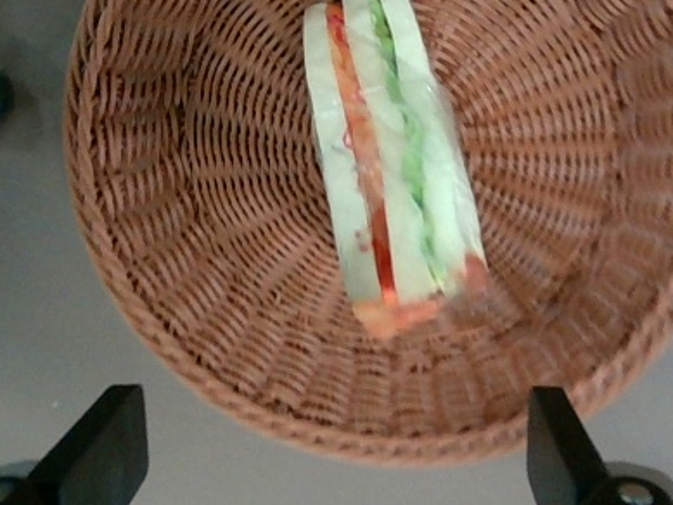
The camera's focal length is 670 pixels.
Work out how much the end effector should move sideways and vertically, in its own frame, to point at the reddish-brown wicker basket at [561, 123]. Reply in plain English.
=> Go 9.3 centimetres right and 5.4 centimetres up.
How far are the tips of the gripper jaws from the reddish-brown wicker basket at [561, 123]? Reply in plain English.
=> Something like 19.6 centimetres.
